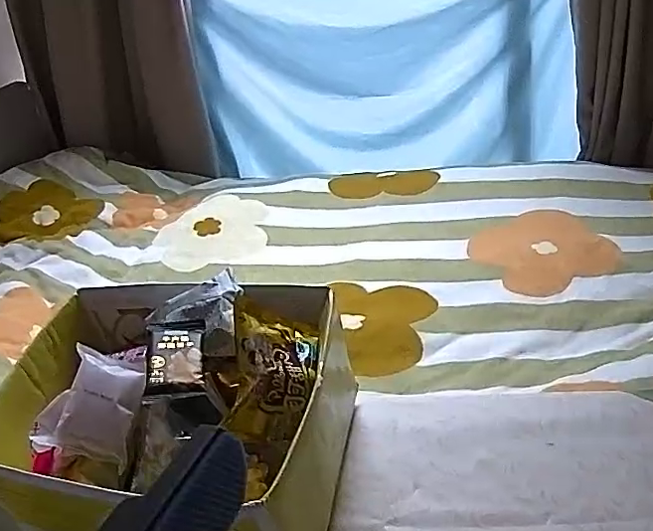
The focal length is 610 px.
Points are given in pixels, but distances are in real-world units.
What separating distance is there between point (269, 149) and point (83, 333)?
1.27 m

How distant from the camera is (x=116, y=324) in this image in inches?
25.81

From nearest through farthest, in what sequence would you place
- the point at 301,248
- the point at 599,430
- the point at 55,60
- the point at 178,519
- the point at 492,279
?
the point at 178,519 → the point at 599,430 → the point at 492,279 → the point at 301,248 → the point at 55,60

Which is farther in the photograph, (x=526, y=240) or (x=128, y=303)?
(x=526, y=240)

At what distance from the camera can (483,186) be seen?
4.374ft

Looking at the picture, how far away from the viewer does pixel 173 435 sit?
0.50 metres

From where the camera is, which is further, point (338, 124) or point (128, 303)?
point (338, 124)

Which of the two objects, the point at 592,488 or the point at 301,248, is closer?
the point at 592,488

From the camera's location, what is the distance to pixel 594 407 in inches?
21.07

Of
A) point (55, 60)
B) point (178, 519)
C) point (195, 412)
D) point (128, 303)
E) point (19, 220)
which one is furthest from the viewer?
point (55, 60)

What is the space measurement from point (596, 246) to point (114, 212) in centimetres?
113.9

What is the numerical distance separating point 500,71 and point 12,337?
1.36 meters

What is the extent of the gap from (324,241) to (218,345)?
2.543 feet

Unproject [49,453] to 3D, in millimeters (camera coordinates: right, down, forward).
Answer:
(-244, 153, 465)

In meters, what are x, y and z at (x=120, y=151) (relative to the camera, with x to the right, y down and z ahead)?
(-0.663, -0.344, 1.837)

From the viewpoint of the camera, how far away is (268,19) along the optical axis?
1640mm

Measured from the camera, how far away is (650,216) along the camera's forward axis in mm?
1138

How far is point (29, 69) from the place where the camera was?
5.334 feet

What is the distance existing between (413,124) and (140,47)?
2.704 feet

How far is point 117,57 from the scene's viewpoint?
1.71 meters

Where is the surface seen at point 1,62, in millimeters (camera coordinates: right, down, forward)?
(-1039, -590, 1618)

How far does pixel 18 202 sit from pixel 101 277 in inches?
16.07

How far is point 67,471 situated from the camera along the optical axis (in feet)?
1.54
